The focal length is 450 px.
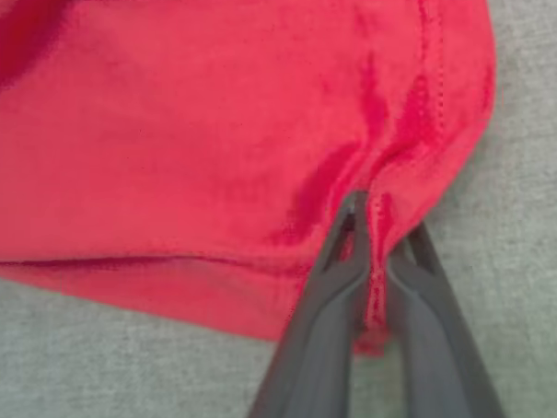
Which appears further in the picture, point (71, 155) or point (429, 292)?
point (71, 155)

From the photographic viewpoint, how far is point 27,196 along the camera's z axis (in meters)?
0.138

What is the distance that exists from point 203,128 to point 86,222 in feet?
0.124

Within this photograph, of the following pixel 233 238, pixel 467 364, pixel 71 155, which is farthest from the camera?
pixel 71 155

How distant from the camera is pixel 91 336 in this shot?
12.0 cm

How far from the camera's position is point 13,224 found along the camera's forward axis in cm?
13.6

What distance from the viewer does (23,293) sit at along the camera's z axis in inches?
5.14

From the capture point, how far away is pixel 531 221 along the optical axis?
0.292ft

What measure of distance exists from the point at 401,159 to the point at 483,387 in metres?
0.055

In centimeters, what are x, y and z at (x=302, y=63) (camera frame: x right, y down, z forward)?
(0.6, -3.9, 12.0)

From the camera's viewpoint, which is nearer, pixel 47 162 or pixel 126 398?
pixel 126 398

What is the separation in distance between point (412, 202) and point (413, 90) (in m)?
0.030

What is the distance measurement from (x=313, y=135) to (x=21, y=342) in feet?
0.287

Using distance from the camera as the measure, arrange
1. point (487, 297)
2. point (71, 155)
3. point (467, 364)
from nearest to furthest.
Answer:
1. point (467, 364)
2. point (487, 297)
3. point (71, 155)

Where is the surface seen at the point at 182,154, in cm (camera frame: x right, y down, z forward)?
(-2.4, -1.4, 12.4)

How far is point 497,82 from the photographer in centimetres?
10.0

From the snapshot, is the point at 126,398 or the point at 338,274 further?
the point at 126,398

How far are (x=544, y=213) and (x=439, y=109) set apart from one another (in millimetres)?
33

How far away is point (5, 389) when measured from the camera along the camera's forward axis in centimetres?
12.5

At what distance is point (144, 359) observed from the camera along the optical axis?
0.114 m

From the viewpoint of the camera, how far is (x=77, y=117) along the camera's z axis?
0.457 feet

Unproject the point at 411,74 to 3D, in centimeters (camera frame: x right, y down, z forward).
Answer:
(3.2, -3.3, 10.5)

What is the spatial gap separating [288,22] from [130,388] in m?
0.100
